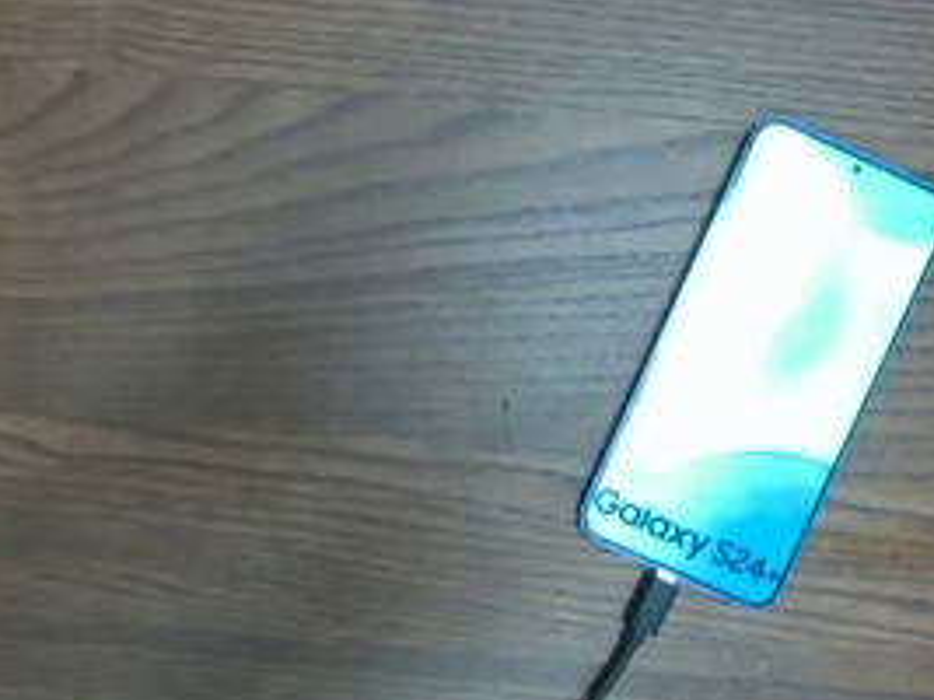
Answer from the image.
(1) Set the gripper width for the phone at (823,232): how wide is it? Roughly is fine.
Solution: 7 centimeters
